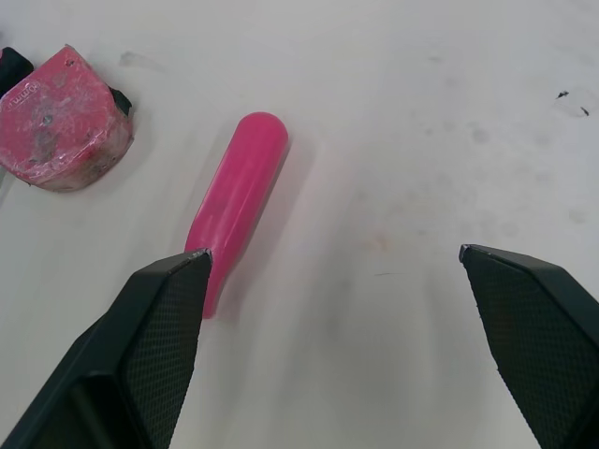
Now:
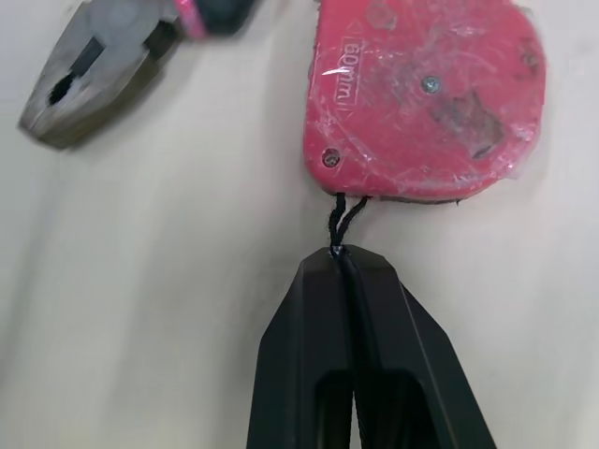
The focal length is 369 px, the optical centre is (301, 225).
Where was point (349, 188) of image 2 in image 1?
out of view
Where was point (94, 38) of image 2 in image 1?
out of view
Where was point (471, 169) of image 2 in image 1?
moved
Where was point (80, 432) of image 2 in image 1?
out of view
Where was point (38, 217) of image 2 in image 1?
out of view
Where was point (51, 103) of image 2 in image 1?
out of view
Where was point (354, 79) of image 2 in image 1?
moved
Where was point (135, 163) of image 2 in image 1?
out of view
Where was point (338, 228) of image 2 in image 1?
out of view
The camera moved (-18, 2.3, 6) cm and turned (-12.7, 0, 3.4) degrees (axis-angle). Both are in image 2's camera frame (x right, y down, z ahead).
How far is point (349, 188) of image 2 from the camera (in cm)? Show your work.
In image 1: out of view, so can't triangulate
Depth ≈ 9.1 cm
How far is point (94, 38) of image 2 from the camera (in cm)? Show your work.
In image 1: out of view, so can't triangulate
Depth ≈ 10.3 cm
